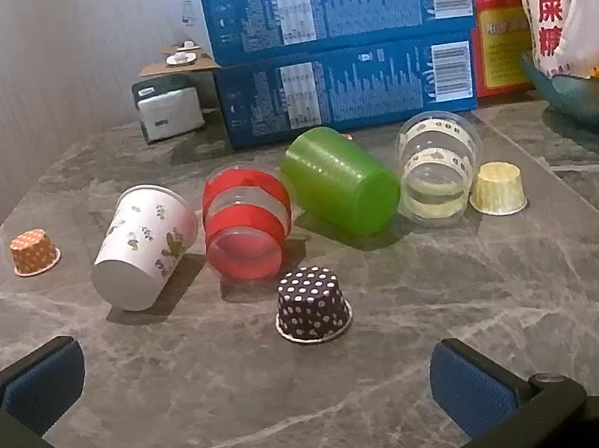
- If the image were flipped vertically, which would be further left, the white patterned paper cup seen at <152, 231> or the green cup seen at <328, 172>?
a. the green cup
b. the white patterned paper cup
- b
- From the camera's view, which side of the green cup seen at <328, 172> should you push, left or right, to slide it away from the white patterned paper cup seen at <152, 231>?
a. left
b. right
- a
